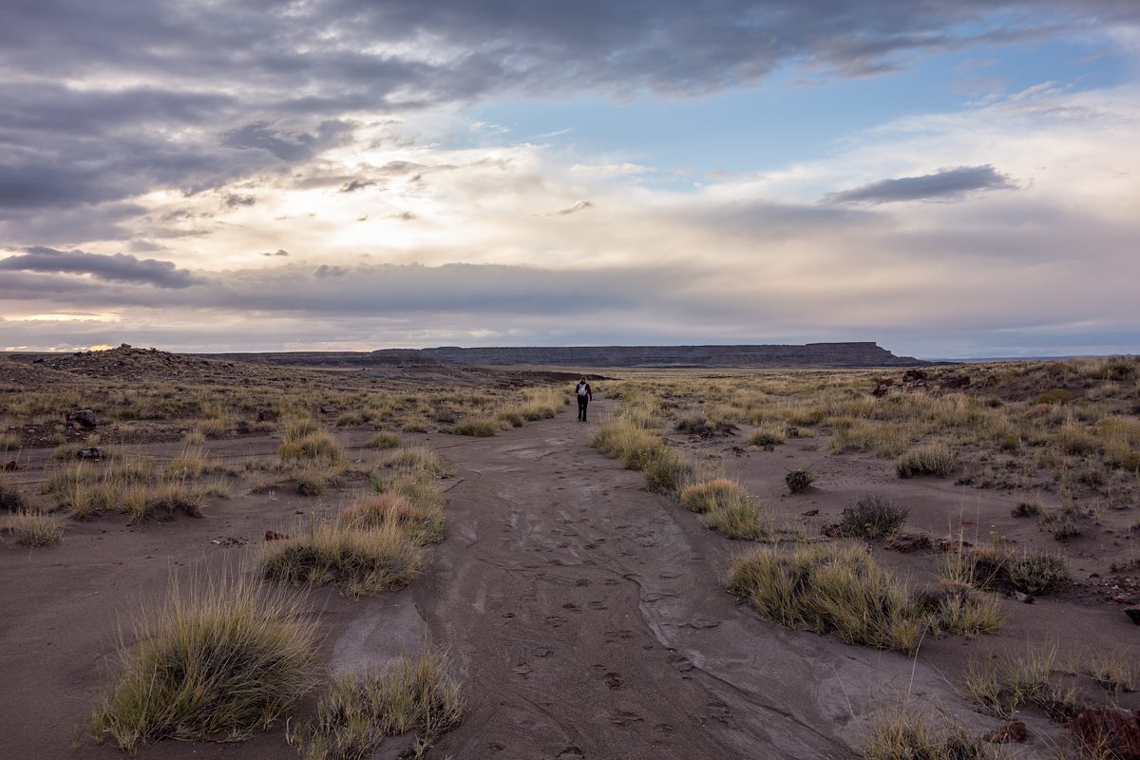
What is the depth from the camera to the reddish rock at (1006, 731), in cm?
421.1
